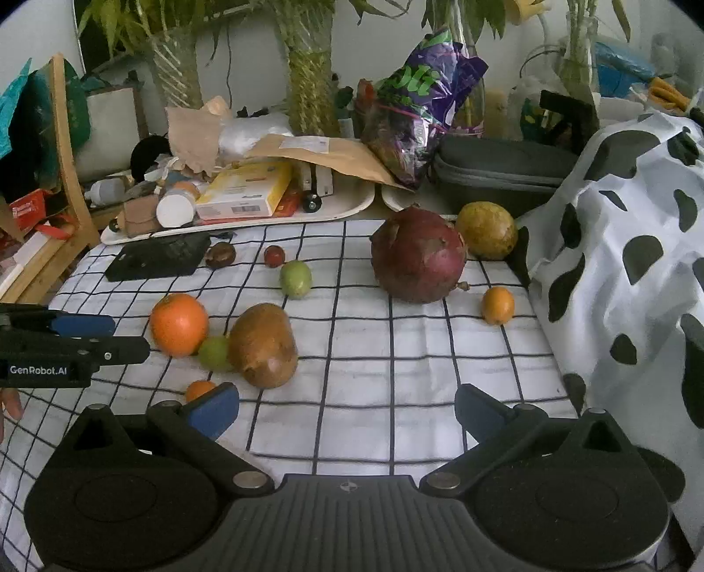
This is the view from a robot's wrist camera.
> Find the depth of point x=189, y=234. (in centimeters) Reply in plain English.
It's 37 centimetres away.
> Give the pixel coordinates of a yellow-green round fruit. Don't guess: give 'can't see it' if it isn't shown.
x=486, y=230
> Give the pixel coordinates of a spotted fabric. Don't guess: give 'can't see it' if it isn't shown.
x=625, y=247
